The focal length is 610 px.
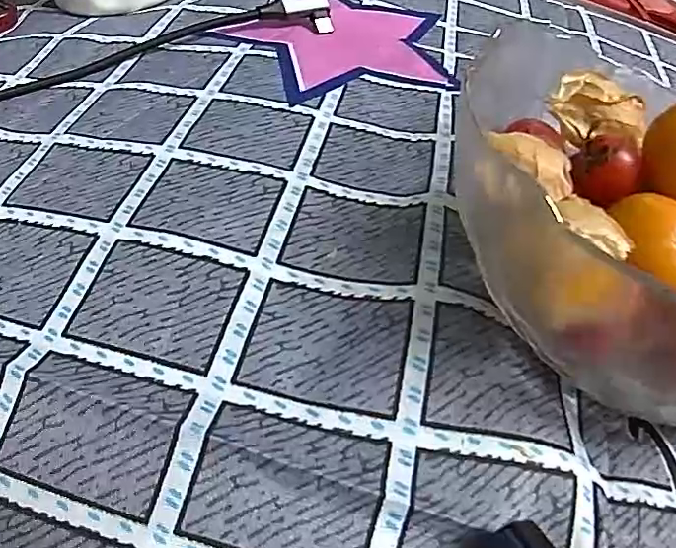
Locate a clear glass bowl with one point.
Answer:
(531, 279)

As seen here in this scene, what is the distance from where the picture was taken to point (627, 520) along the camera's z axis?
4.85 inches

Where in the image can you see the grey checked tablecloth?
(146, 328)

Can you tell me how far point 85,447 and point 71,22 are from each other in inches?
9.39

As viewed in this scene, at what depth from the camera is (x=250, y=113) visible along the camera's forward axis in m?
0.211

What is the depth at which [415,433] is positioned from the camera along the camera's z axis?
131 millimetres

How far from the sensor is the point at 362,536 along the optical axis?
112mm

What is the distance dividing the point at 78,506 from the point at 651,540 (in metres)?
0.131

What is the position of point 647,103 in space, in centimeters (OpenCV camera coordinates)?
(10.5, -5.9, 18.0)

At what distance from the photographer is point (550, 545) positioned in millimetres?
96

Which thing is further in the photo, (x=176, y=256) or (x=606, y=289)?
(x=176, y=256)

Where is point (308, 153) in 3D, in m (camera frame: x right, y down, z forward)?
(-0.009, -0.040, 0.198)

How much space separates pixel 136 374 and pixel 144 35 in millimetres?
184

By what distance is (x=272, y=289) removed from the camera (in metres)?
0.154

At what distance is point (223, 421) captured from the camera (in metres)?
0.125

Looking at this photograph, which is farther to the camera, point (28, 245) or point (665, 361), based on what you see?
point (28, 245)

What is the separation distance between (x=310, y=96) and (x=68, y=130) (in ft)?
0.297

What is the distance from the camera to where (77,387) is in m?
0.124
